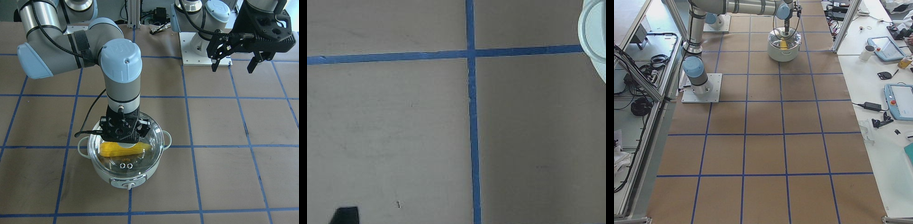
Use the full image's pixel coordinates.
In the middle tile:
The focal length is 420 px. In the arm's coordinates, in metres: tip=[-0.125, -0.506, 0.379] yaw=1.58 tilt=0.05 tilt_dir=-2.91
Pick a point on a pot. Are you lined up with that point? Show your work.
Pot: at (604, 20)
Going straight down, the gripper lands at: (464, 94)
Error right in the image ≈ 0.141 m
Error up in the image ≈ 0.088 m
Image right, in the arm's axes = (cos(yaw), sin(yaw)) = (cos(1.58), sin(1.58)) = (-0.009, 1.000)
Image up, in the arm's axes = (-sin(yaw), cos(yaw)) = (-1.000, -0.009)
Move = error right * image right + error up * image up = 0.141 * (-0.009, 1.000) + 0.088 * (-1.000, -0.009) = (-0.089, 0.140) m
Goal = tip + move = (-0.125, -0.506) + (-0.089, 0.140) = (-0.214, -0.366) m
Length of the move = sqrt((-0.089)^2 + 0.140^2) = 0.166 m
Lined up (within 0.02 m)? 0.166 >= 0.02, so no
